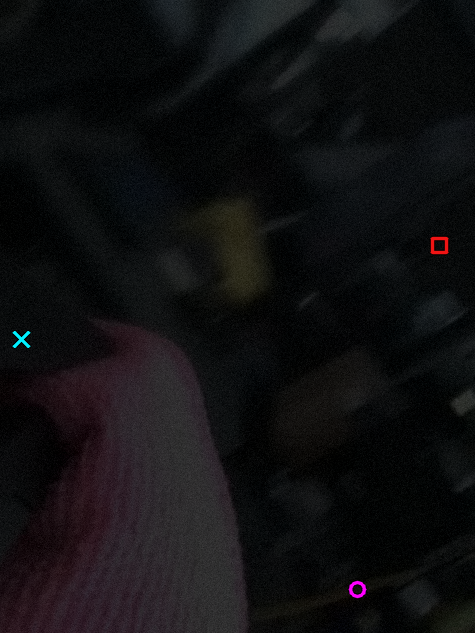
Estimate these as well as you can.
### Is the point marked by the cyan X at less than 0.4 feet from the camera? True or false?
True.

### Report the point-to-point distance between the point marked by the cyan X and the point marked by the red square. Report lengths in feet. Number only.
10.0

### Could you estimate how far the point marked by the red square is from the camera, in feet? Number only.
9.7

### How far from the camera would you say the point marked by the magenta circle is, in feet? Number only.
7.4

